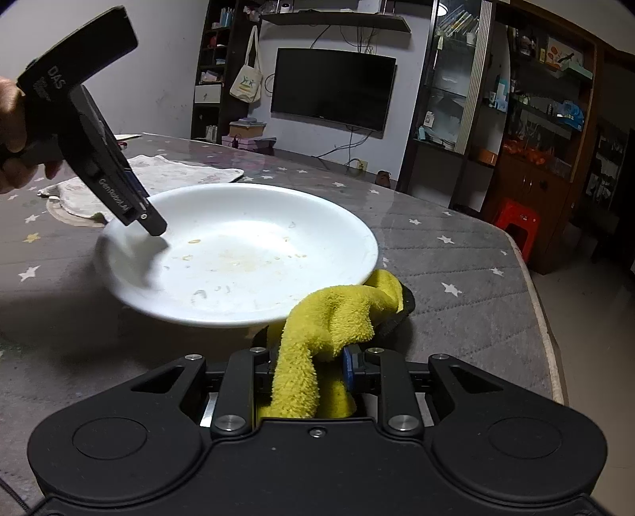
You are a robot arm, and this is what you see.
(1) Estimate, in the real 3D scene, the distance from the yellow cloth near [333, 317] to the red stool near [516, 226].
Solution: 206.8 cm or so.
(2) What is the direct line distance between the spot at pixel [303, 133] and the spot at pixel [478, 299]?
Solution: roughly 244.5 cm
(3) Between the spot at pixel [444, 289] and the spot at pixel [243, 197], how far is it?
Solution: approx 22.6 cm
